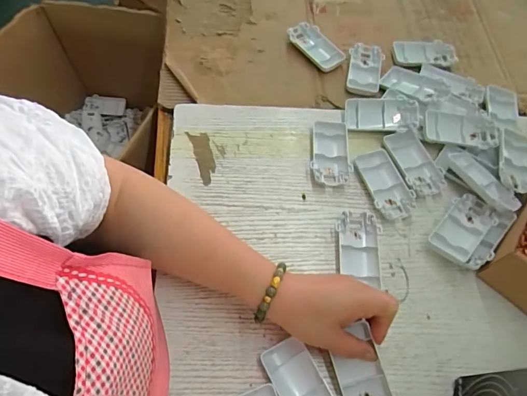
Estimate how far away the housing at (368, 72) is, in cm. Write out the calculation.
Edge pixels: (364, 44), (364, 95)
Actual size ≈ 7.6 cm
Size in pixels = 95 - 44 = 51 px
Focal length ≈ 390 px
Distance from the camera = focal length · actual size / size in pixels = 390 · 7.6 / 51 = 58.1 cm
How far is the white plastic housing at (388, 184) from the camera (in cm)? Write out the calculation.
Edge pixels: (364, 153), (406, 216)
Actual size ≈ 9.4 cm
Size in pixels = √((406 - 364)² + (216 - 153)²) = 76 px
Distance from the camera = focal length · actual size / size in pixels = 390 · 9.4 / 76 = 48.2 cm
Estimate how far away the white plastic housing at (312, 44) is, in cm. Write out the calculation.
Edge pixels: (295, 25), (337, 67)
Actual size ≈ 9.0 cm
Size in pixels = √((337 - 295)² + (67 - 25)²) = 59 px
Distance from the camera = focal length · actual size / size in pixels = 390 · 9.0 / 59 = 59.5 cm
